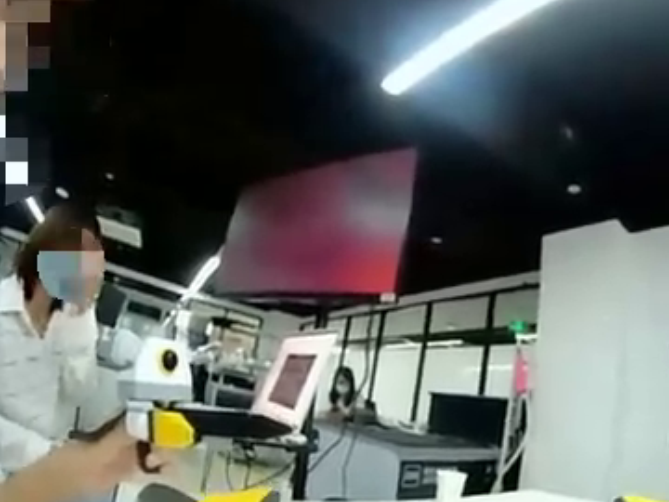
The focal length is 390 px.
<question>Say the depth of pixel (454, 486).</question>
<answer>0.77 meters</answer>
<question>Of pixel (274, 138) and pixel (339, 467), which has the smaller depth?</question>
<answer>pixel (339, 467)</answer>
<question>Going by depth from the camera, is pixel (502, 350) the nearer one relative to pixel (519, 471)?</question>
<answer>nope</answer>
<question>Work out how far pixel (365, 127) is from the camera's viewpoint.</question>
<answer>2.86 meters</answer>
<question>From the camera, how far is pixel (380, 445)?</question>
<answer>2.26 meters</answer>
<question>How far is pixel (502, 350) located from pixel (454, 486)?</question>
<answer>3.50 meters</answer>
